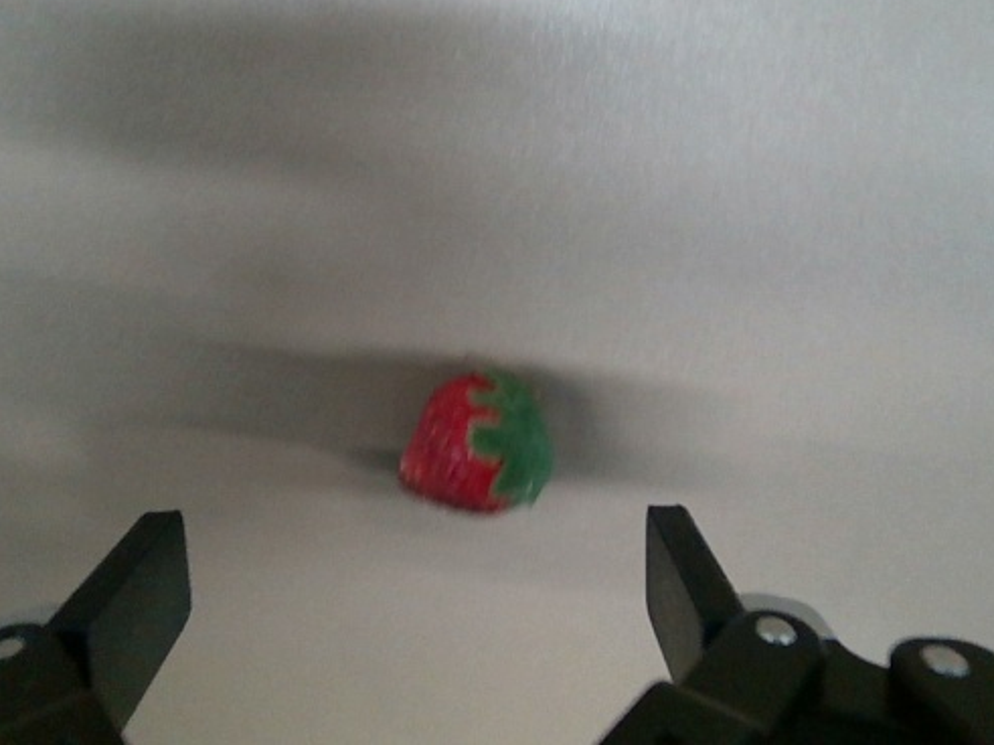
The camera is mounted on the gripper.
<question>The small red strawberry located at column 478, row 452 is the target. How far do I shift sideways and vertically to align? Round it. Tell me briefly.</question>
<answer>Just 1 centimetre right and 2 centimetres up.</answer>
